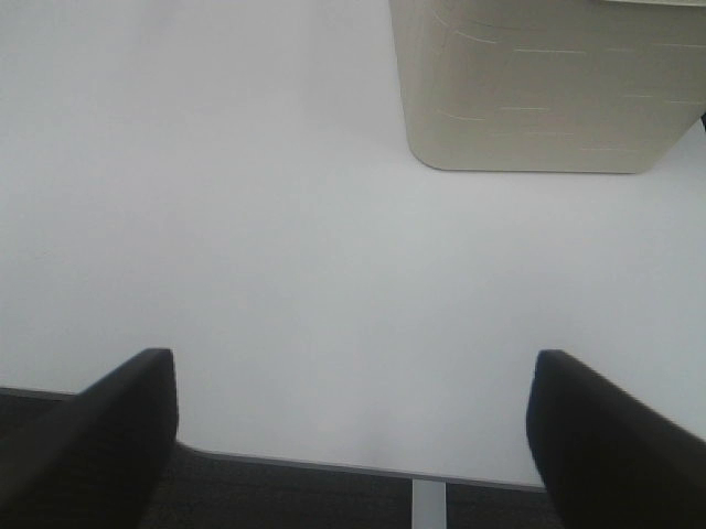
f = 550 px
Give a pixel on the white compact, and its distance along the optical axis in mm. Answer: I can't tell, because I don't see any white compact.
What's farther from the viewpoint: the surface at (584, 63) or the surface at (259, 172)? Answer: The surface at (259, 172), it's more distant.
